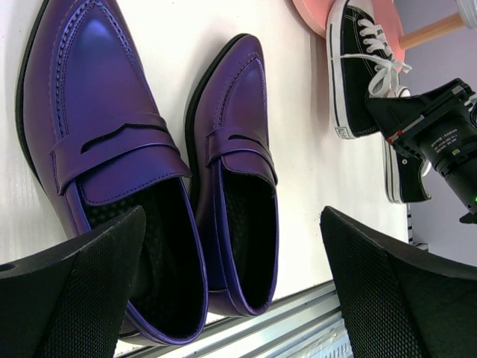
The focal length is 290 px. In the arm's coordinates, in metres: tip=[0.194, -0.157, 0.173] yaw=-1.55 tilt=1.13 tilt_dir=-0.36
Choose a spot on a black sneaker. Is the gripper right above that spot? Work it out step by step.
Black sneaker: at (363, 66)
Where the gripper would land: (125, 216)
Offset right in the picture: about 0.314 m
Offset up in the picture: about 0.222 m
Picture right, in the arm's axes = (cos(yaw), sin(yaw)) = (cos(-1.55), sin(-1.55)) = (0.021, -1.000)
Picture up, in the arm's axes = (-sin(yaw), cos(yaw)) = (1.000, 0.021)
Move = offset right * picture right + offset up * picture up = 0.314 * (0.021, -1.000) + 0.222 * (1.000, 0.021) = (0.229, -0.309) m
Target = tip + move = (0.194, -0.157) + (0.229, -0.309) = (0.423, -0.466) m
Length of the move = sqrt(0.229^2 + (-0.309)^2) = 0.385 m
Lined up (within 0.02 m)? 0.385 >= 0.02, so no
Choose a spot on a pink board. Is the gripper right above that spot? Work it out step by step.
Pink board: at (314, 11)
Where the gripper would land: (125, 216)
Offset right in the picture: about 0.259 m
Offset up in the picture: about 0.312 m
Picture right, in the arm's axes = (cos(yaw), sin(yaw)) = (cos(-1.55), sin(-1.55)) = (0.021, -1.000)
Picture up, in the arm's axes = (-sin(yaw), cos(yaw)) = (1.000, 0.021)
Move = offset right * picture right + offset up * picture up = 0.259 * (0.021, -1.000) + 0.312 * (1.000, 0.021) = (0.317, -0.252) m
Target = tip + move = (0.194, -0.157) + (0.317, -0.252) = (0.511, -0.409) m
Length of the move = sqrt(0.317^2 + (-0.252)^2) = 0.405 m
Lined up (within 0.02 m)? 0.405 >= 0.02, so no
